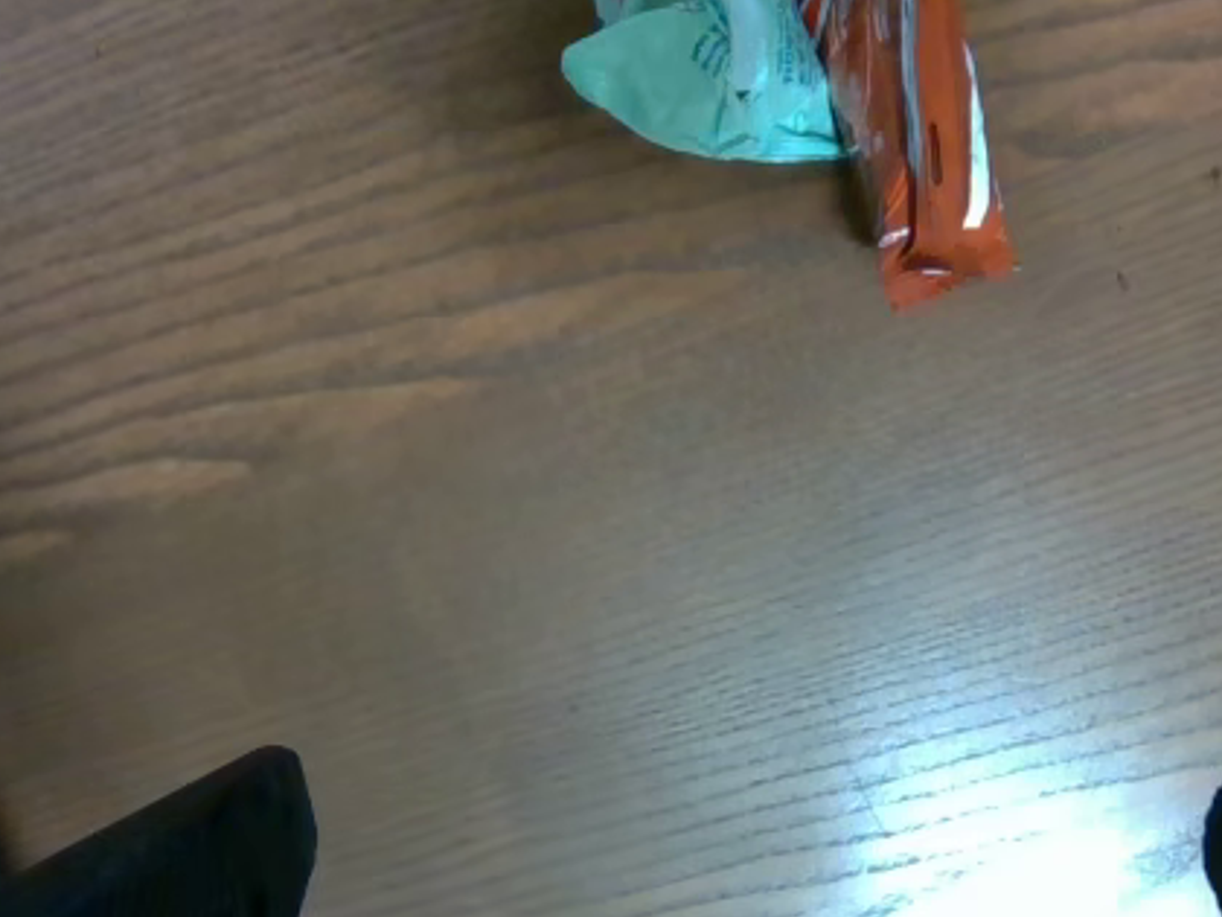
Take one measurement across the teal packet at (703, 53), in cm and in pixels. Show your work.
Physical span: about 6.4 cm
Edge pixels: (565, 53), (816, 53)
Span in the image = 816 - 565 = 251 px
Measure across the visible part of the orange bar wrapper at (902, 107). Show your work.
Physical span: about 3.5 cm
Edge pixels: (841, 127), (977, 84)
Span in the image = sqrt((977 - 841)^2 + (127 - 84)^2) = 143 px
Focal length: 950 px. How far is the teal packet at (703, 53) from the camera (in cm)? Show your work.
Depth = focal length * physical span / span in the image = 950 * 6.4 / 251 = 24.2 cm
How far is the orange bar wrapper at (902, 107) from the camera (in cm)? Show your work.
Depth = focal length * physical span / span in the image = 950 * 3.5 / 143 = 23.3 cm
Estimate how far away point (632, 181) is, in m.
0.267
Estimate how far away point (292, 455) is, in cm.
27.7
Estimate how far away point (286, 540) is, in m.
0.278
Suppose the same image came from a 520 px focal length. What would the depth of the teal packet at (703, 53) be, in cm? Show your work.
Depth = focal length * physical span / span in the image = 520 * 6.4 / 251 = 13.3 cm
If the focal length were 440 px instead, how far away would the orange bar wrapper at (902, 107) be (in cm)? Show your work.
Depth = focal length * physical span / span in the image = 440 * 3.5 / 143 = 10.8 cm
